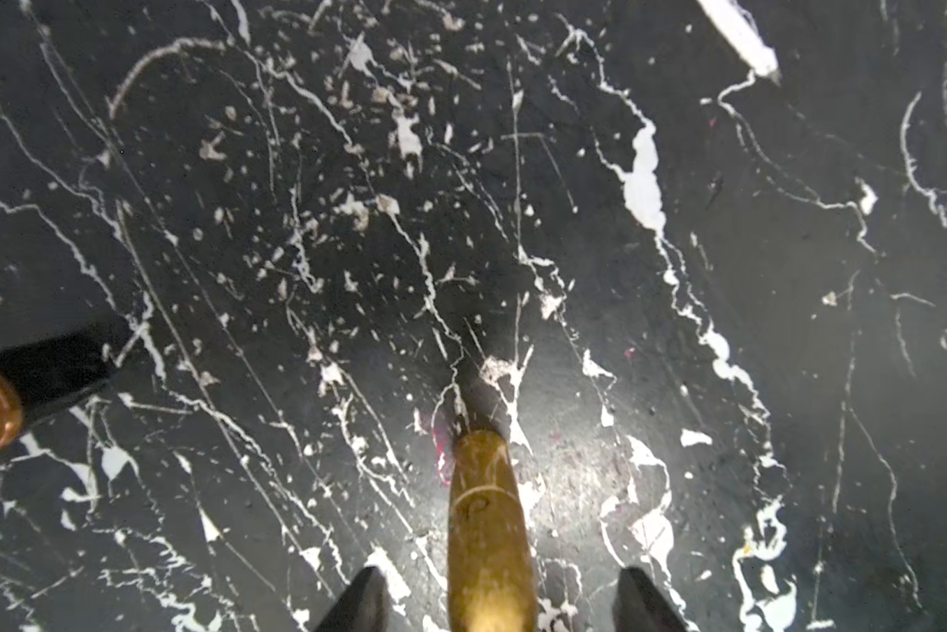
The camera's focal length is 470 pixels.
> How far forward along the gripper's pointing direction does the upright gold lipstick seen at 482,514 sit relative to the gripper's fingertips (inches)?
roughly 0.6 in
